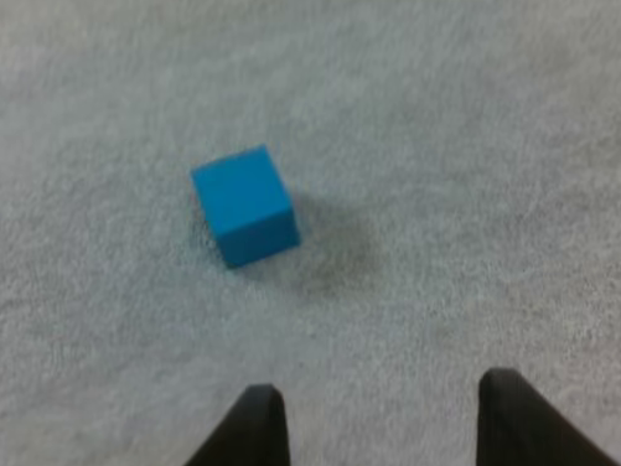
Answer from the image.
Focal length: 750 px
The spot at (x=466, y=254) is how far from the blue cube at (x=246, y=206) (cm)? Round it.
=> 11 centimetres.
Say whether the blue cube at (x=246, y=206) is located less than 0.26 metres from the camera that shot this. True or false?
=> False.
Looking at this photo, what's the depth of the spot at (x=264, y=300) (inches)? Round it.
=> 14 inches.
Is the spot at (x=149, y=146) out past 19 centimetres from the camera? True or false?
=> True.
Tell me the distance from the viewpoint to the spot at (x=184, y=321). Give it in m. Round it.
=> 0.35 metres.
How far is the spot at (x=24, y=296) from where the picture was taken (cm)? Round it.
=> 37 centimetres.
